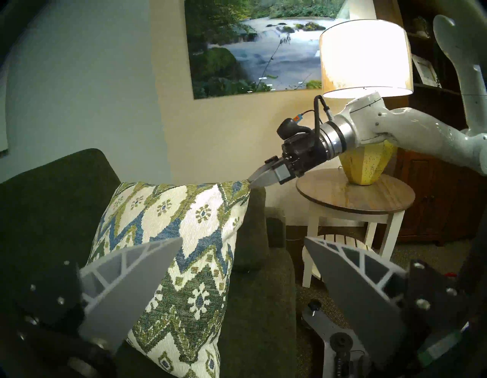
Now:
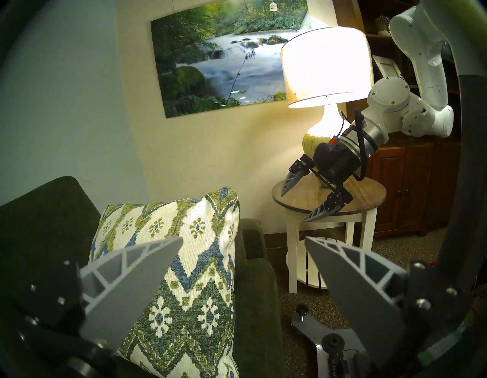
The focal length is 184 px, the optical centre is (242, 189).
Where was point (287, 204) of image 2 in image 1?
[312, 197]
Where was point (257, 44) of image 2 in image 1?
[293, 29]
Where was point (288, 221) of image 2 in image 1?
[311, 215]
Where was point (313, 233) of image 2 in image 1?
[332, 230]
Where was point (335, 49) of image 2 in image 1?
[377, 41]
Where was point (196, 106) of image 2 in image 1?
[225, 89]
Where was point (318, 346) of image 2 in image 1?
[326, 343]
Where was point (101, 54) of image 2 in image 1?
[132, 31]
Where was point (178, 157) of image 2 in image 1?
[203, 139]
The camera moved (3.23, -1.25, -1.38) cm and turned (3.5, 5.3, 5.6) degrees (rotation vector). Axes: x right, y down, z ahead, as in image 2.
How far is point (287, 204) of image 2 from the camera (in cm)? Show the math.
Match in image 1: (312, 197)
Lens distortion: small
Corrected for the turn = (312, 197) rotated by (-3.5, -5.3, -5.6) degrees = (294, 202)
Disparity in x = 294 - 287 = 7 px, too small to triangulate
Depth by eye: about 88.3 cm
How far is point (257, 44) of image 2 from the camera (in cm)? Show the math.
Match in image 1: (293, 29)
Lens distortion: too large to triangulate
Depth by eye: about 120.6 cm
